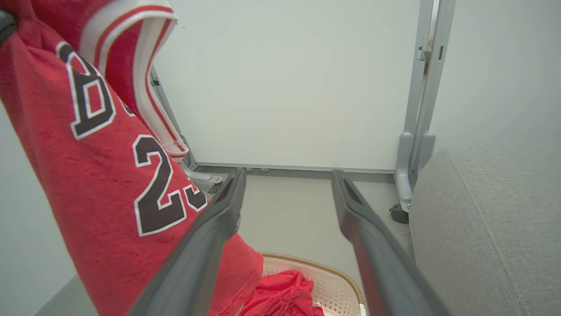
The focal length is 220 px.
Hey, which is nearer the camera, the spot at column 121, row 140 or the spot at column 399, row 156?
=> the spot at column 121, row 140
What's the range from the camera to the spot at column 383, row 269?
=> 62 millimeters
For this photo, is the spot at column 312, row 269 or the spot at column 181, row 180 closer to the camera?
=> the spot at column 181, row 180
depth of the spot at column 387, row 94
=> 683 millimeters
From where this photo was taken, how far away is the spot at column 67, row 47?
=> 132 millimeters
Compute the norm of the vector from the spot at column 387, row 94 to the spot at column 312, row 269.
=> 565 millimeters
